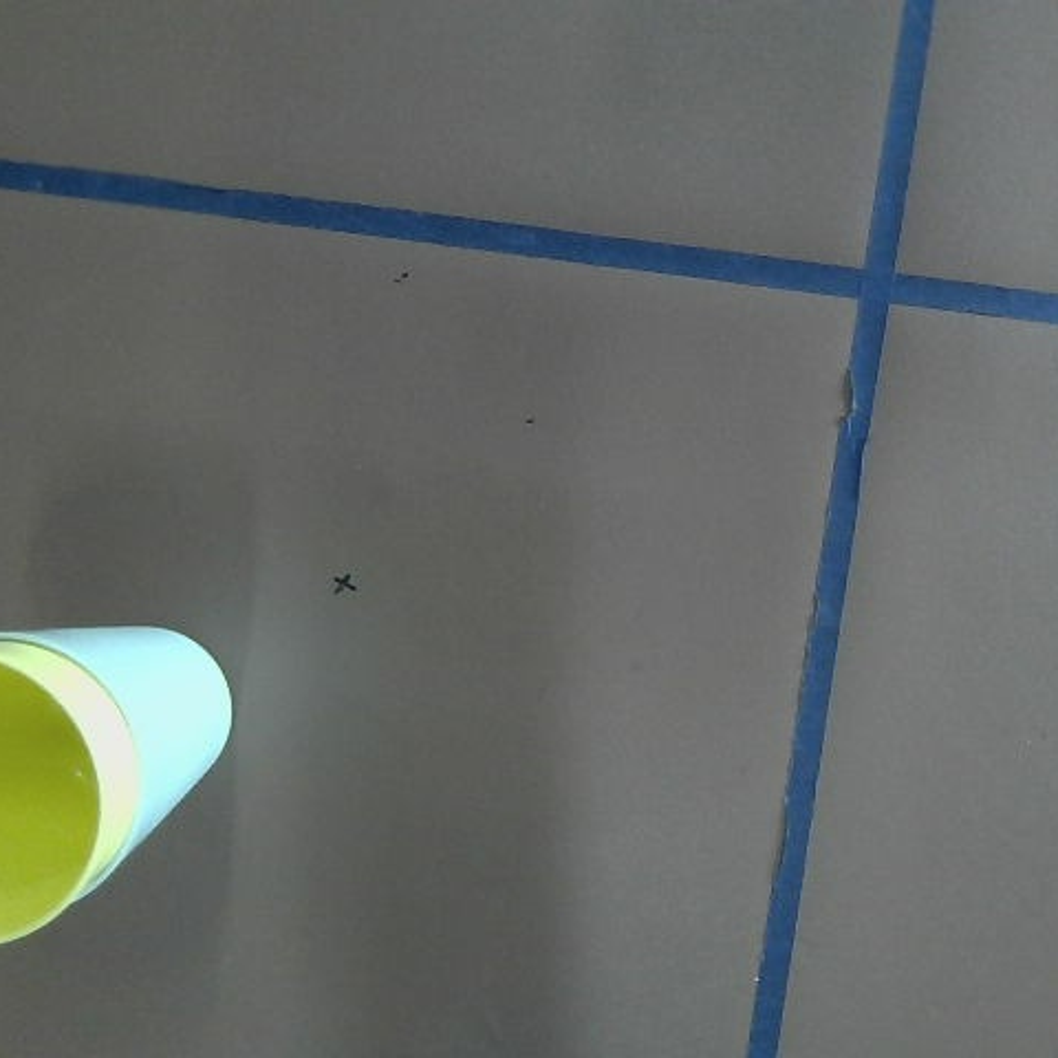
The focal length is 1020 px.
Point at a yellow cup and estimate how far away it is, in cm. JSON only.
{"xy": [31, 783], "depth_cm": 32.0}
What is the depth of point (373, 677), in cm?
35.1
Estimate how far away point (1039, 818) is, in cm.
34.8
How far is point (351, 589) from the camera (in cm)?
35.0
